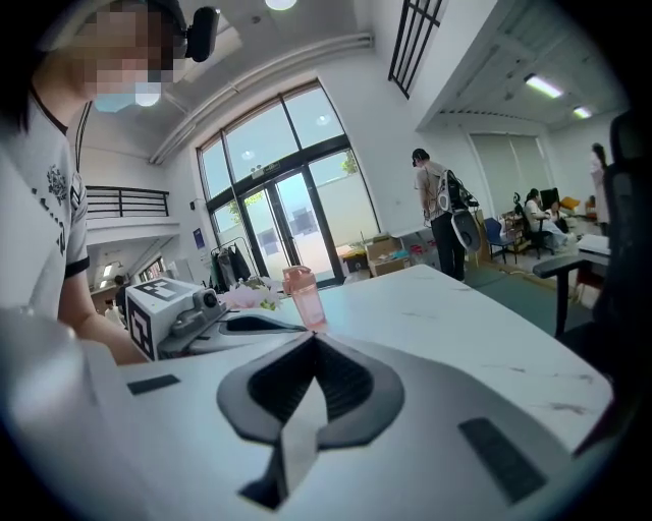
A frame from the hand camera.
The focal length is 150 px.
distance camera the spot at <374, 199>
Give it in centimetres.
approximately 233 centimetres
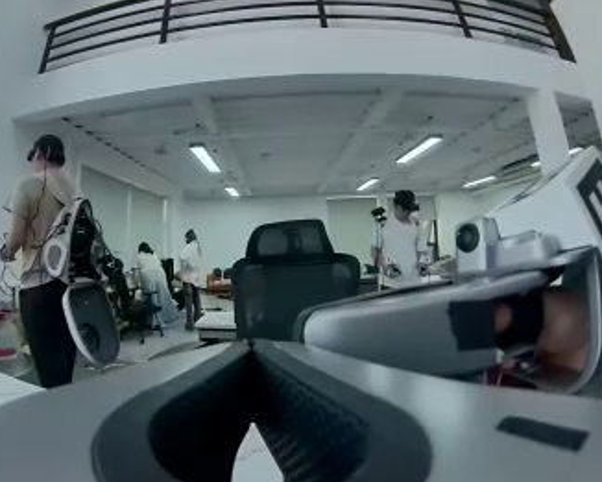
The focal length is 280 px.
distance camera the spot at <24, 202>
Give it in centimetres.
approximately 99 centimetres
